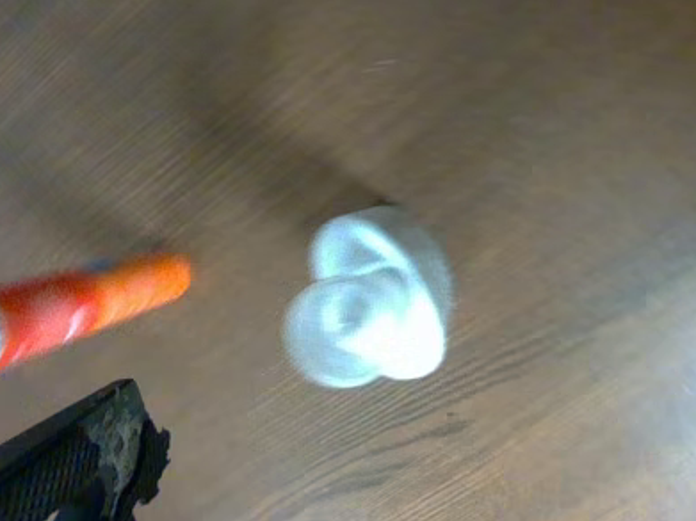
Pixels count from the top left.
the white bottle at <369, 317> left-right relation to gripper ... left
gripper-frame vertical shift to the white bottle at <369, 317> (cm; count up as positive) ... -2.3
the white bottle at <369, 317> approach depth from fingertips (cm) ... 5.8
